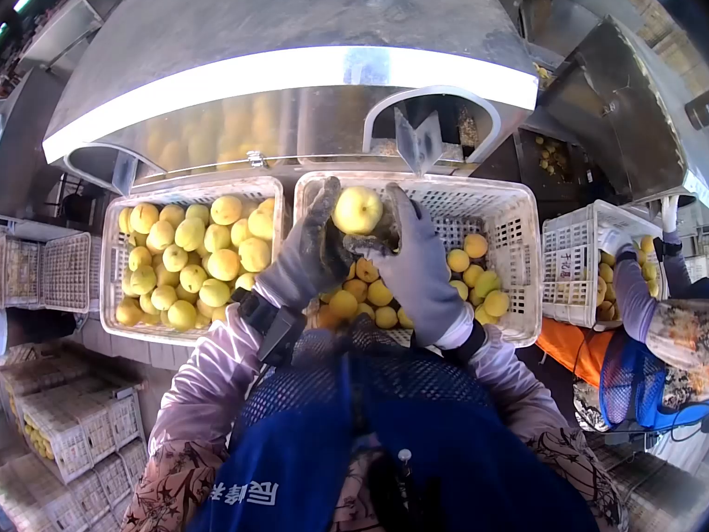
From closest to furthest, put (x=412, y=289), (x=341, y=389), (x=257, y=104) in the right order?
(x=341, y=389)
(x=412, y=289)
(x=257, y=104)

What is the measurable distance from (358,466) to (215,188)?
0.596m

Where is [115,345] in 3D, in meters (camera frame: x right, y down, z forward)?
(-1.504, 0.490, 1.269)

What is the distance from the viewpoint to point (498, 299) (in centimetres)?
64.8

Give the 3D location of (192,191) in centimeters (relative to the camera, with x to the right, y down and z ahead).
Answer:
(-36.6, -17.3, 55.6)

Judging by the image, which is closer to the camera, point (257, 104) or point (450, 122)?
point (450, 122)

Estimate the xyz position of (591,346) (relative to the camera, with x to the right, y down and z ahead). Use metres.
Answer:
(0.609, 0.201, 0.518)

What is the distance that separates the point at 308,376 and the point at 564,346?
0.712 m

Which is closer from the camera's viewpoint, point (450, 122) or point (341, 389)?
point (341, 389)

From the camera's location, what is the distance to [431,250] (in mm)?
310

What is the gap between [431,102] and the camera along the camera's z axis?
503 millimetres

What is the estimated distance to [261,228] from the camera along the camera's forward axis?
0.577 m

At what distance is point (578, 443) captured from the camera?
0.588ft

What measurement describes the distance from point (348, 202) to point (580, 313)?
2.331 feet

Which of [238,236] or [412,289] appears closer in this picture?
[412,289]

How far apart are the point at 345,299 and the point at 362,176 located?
29.4 cm

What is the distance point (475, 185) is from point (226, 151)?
57.7 cm

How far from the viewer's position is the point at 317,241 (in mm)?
333

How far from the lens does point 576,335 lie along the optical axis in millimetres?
588

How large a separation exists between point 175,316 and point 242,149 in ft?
1.383

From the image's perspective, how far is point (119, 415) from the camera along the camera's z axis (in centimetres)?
108.5

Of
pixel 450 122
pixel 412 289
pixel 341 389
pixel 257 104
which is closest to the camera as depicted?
pixel 341 389

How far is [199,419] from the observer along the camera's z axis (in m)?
0.242
